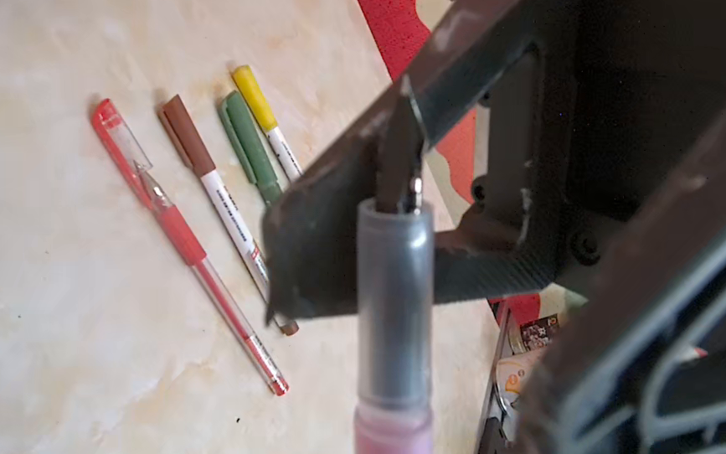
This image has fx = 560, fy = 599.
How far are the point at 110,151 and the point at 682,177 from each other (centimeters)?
26.6 cm
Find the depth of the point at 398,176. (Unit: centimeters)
7.4 cm
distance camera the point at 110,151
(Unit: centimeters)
27.2 cm
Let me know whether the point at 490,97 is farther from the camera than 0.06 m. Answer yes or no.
Yes
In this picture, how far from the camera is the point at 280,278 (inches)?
3.0 in
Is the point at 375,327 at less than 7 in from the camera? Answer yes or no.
Yes
